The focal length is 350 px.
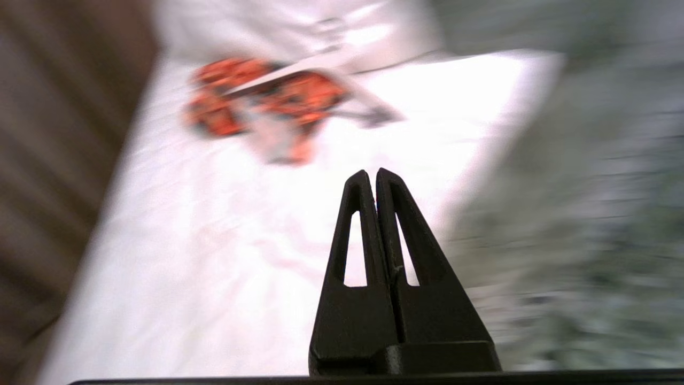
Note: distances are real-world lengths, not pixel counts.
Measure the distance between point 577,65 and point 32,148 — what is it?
167.4cm

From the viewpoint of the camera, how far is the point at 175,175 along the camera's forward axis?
30.51 inches

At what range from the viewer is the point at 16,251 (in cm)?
109.2

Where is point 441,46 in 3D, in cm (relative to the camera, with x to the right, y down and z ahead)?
(26.4, -40.2, 91.1)

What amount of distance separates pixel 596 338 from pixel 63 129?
1.730 meters

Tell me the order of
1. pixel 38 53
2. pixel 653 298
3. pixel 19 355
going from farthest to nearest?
pixel 38 53
pixel 19 355
pixel 653 298

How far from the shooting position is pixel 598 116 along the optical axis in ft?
2.188

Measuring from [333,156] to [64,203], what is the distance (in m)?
1.129

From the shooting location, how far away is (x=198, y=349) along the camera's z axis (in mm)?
505

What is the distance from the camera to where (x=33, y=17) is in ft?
4.305

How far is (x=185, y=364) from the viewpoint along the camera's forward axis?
19.38 inches

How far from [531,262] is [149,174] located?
2.595 feet

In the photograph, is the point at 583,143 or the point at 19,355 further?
the point at 19,355

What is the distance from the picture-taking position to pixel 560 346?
40.7cm

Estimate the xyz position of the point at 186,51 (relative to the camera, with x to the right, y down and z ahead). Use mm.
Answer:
(-489, -454, 1066)

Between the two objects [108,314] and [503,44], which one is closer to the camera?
[108,314]

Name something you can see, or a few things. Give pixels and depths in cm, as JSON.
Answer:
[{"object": "orange-red floral garment", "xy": [261, 99], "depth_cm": 87.0}]

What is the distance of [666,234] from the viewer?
1.499 ft
